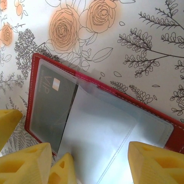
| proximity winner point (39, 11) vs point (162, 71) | point (162, 71) |
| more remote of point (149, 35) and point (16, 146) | point (16, 146) |
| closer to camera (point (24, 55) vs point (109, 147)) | point (109, 147) |
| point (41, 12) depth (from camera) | 15.3 centimetres |
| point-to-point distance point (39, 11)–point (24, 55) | 5.6 centimetres |
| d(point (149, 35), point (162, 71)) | 2.5 centimetres |
